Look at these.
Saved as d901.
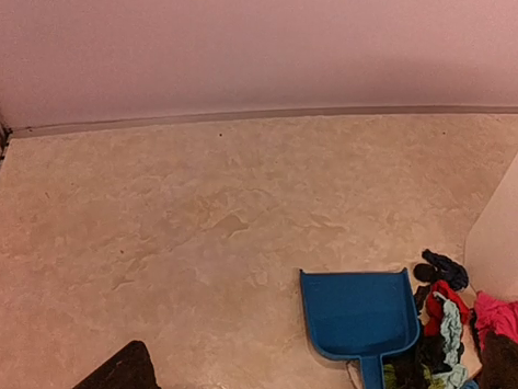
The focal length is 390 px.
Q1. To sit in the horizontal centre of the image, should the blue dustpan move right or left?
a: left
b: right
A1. a

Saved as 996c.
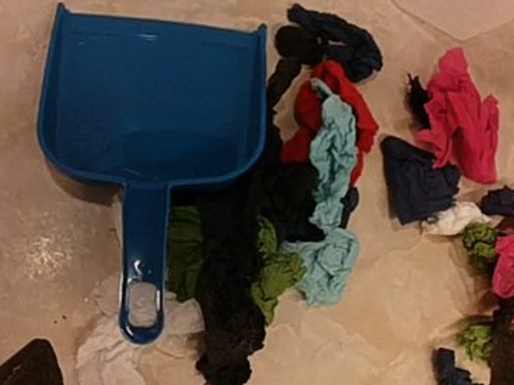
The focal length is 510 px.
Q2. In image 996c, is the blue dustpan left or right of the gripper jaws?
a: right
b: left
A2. b

